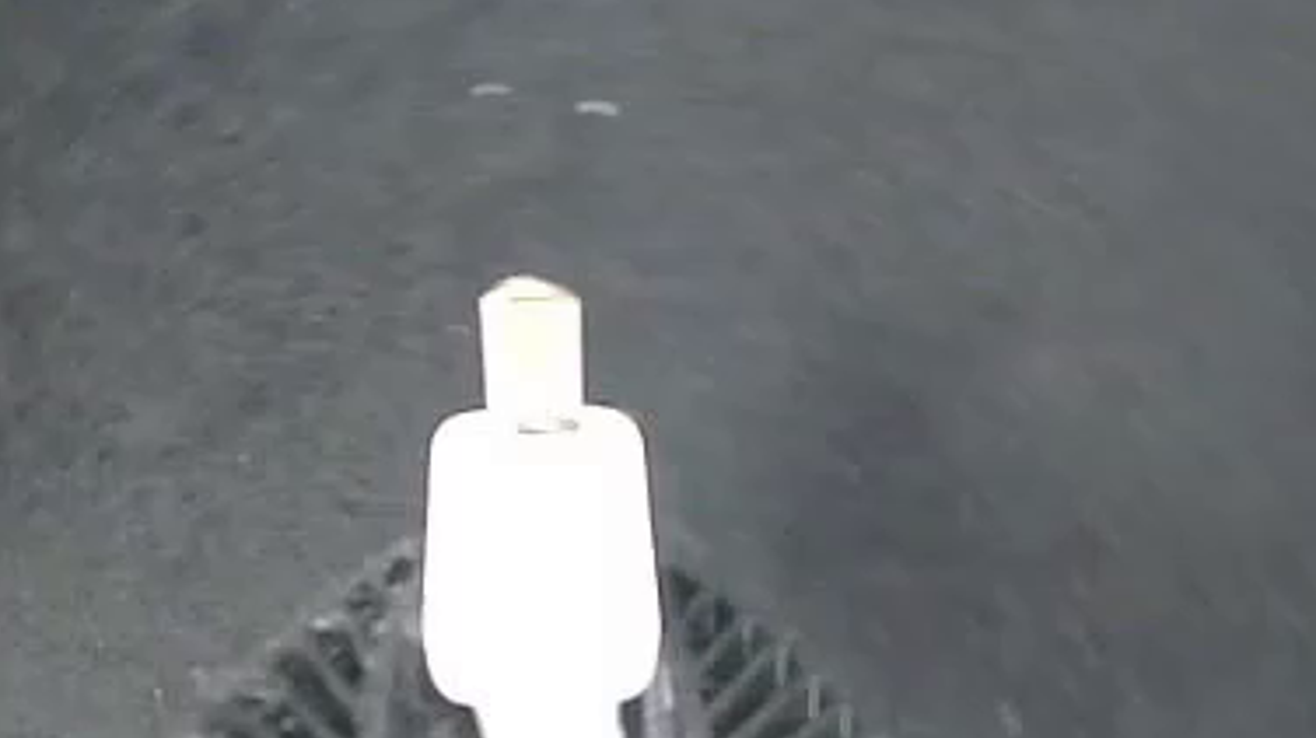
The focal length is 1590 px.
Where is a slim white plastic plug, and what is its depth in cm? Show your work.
Location: (544, 620)
Edges: (425, 580), (656, 580)
Apparent span = 656 - 425 = 231 px
Real span ≈ 1.7 cm
Depth = focal length × real span / apparent span = 1590 × 1.7 / 231 = 11.7 cm
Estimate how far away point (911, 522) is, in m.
0.177
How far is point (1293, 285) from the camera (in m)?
0.172
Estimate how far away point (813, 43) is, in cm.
15.9
